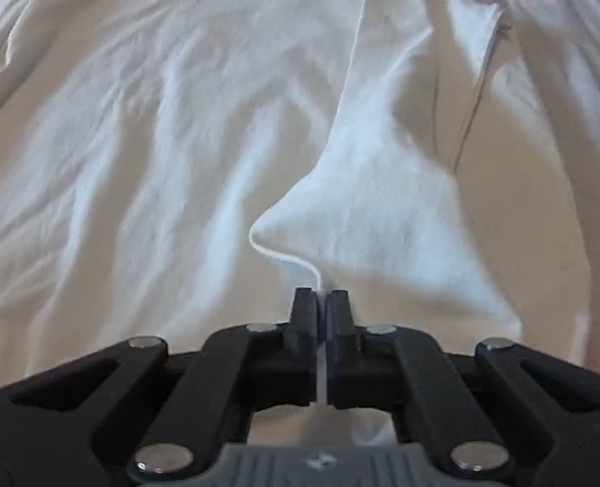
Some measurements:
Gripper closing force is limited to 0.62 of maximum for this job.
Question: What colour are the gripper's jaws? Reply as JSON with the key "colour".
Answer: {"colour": "black"}

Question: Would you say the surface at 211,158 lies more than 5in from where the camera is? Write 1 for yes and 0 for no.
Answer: 1

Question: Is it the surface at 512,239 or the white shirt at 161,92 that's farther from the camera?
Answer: white shirt at 161,92

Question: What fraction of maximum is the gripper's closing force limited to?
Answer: 0.62 of maximum

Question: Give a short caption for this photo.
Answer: Gripper pinching a piece of fabric

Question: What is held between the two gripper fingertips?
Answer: The edge of the cloth

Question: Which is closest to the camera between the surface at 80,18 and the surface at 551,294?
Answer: surface at 551,294

